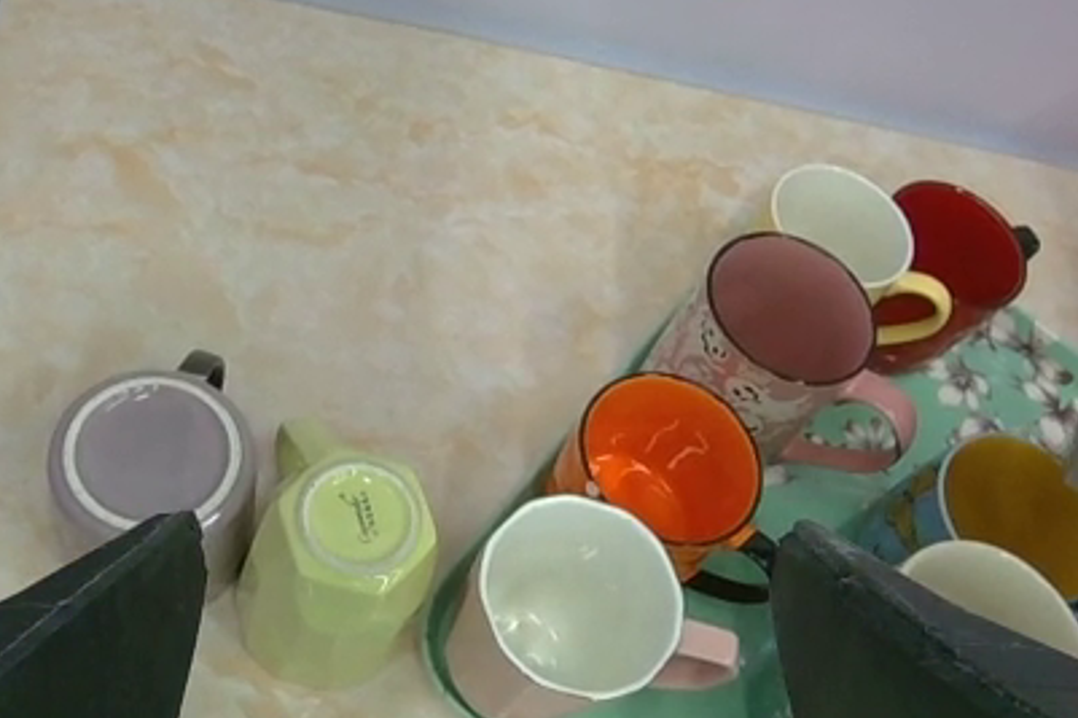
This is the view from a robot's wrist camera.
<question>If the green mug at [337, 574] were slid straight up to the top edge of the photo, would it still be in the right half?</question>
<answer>no</answer>
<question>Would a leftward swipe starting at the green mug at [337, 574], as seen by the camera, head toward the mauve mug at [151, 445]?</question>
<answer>yes</answer>
